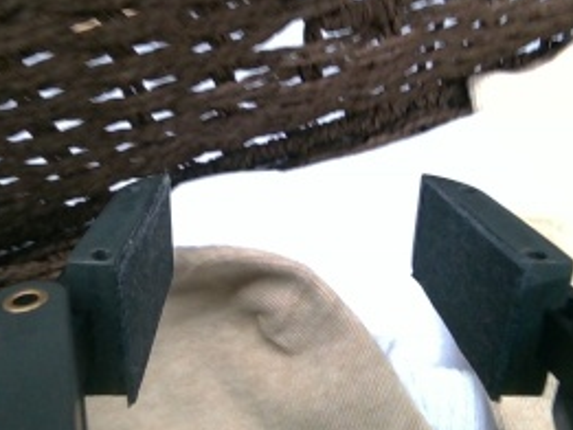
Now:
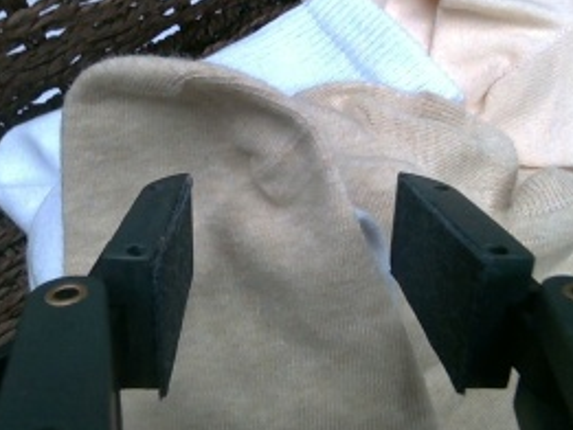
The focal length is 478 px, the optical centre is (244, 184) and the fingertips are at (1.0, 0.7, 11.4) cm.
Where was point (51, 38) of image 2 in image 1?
[242, 110]
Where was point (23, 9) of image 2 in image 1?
[230, 82]
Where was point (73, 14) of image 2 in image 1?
[272, 93]
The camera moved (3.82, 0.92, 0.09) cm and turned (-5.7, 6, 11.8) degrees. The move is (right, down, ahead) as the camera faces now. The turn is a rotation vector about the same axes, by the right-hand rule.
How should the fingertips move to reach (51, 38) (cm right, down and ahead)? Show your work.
In image 1: (242, 110)
Lens distortion: small
Without the rotation = (242, 110) rotated by (5.7, -6, -11.8) degrees = (171, 67)
Disparity in x = 171 - 51 = 120 px
Pixels from centre = 171 - 244 = -73 px
Depth = (focal length × move right - pixels from centre × move ahead) / disparity = (478 × 3.82 - (-73) × 0.09) / 120 = (1825.96 - (-6.57)) / 120 = 1832.53 / 120 = 15.3 cm
Right of the camera = (x - centre x) × depth / focal length = (51 - 244) × 15.3 / 478 = -6.2 cm
Down from the camera = (y - centre y) × depth / focal length = (38 - 184) × 15.3 / 478 = -4.7 cm
From the fingertips = (right, down, depth) - fingertips = (-6.2, -4.7, 15.3) - (1.0, 0.7, 11.4) = (-7.2, -5.4, 3.9) cm
Is that point where the fingertips would close? no
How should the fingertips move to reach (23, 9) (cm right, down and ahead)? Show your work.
In image 1: (230, 82)
Lens distortion: small
Without the rotation = (230, 82) rotated by (5.7, -6, -11.8) degrees = (152, 40)
Disparity in x = 152 - 23 = 129 px
Pixels from centre = 152 - 244 = -92 px
Depth = (focal length × move right - pixels from centre × move ahead) / disparity = (478 × 3.82 - (-92) × 0.09) / 129 = (1825.96 - (-8.28)) / 129 = 1834.24 / 129 = 14.2 cm
Right of the camera = (x - centre x) × depth / focal length = (23 - 244) × 14.2 / 478 = -6.6 cm
Down from the camera = (y - centre y) × depth / focal length = (9 - 184) × 14.2 / 478 = -5.2 cm
From the fingertips = (right, down, depth) - fingertips = (-6.6, -5.2, 14.2) - (1.0, 0.7, 11.4) = (-7.6, -5.9, 2.8) cm
Is that point where the fingertips would close? no
